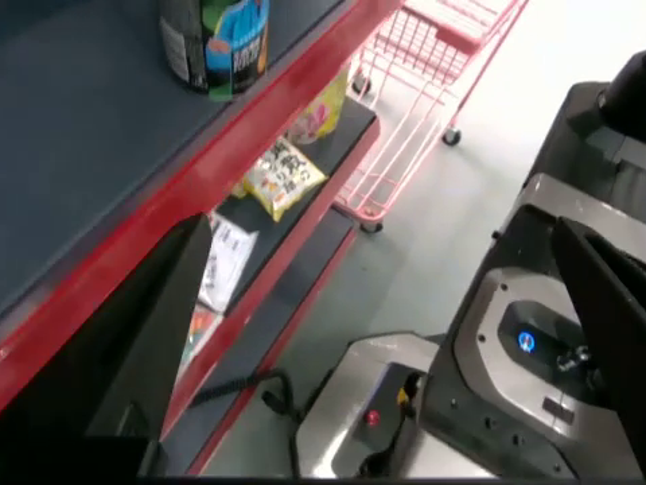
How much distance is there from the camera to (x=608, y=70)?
190.8 cm

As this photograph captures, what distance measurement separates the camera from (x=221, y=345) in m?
0.67

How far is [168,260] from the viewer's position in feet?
0.34

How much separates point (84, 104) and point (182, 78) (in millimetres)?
62

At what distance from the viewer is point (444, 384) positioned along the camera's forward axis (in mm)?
368

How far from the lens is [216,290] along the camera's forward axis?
0.66 m

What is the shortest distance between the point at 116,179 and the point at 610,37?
2.45 m

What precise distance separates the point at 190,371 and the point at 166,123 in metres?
0.43

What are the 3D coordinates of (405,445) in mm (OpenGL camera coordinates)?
(63, -154, -328)

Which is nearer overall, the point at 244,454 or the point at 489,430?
the point at 489,430

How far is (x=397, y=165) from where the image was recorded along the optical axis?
1524 millimetres

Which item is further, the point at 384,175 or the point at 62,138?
the point at 384,175

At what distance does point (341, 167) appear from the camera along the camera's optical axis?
32.94 inches

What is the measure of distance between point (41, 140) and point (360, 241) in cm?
118.7

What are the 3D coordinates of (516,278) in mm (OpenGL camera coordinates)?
(185, -35, -410)

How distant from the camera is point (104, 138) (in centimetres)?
27.7
